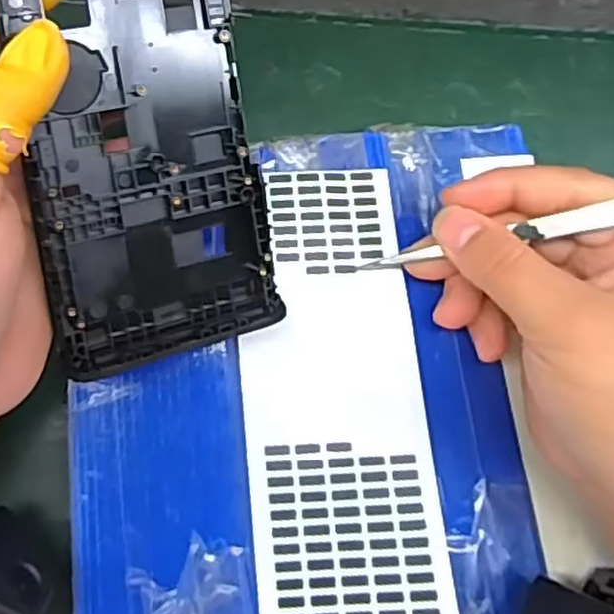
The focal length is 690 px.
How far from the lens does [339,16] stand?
299 millimetres

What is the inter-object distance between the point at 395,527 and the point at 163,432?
0.085 metres

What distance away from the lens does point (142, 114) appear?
0.204m

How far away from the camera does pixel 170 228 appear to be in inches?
8.67

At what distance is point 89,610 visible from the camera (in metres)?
0.252

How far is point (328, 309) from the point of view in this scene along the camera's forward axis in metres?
0.276

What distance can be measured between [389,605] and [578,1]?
10.22 inches

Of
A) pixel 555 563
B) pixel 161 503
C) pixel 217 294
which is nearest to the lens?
pixel 217 294

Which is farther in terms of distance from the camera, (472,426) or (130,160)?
(472,426)

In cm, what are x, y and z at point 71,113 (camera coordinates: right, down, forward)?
(-7.1, -5.8, 19.3)

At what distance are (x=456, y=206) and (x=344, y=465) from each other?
3.92 inches

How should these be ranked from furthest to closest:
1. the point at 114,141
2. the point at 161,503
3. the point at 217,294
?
the point at 161,503 > the point at 217,294 > the point at 114,141

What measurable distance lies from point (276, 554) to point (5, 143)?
0.172 m

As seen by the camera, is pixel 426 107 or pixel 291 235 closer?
pixel 291 235

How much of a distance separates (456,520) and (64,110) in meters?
0.197

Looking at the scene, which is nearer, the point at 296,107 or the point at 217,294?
the point at 217,294

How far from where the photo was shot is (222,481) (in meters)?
0.264

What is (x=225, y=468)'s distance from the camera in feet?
0.866

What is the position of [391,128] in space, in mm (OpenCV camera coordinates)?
(34, -75, 290)

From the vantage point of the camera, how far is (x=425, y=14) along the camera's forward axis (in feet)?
1.004

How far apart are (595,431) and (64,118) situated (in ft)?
0.581

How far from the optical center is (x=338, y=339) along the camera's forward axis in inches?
10.86

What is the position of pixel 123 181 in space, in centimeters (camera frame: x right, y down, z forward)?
(-5.7, -3.8, 20.6)
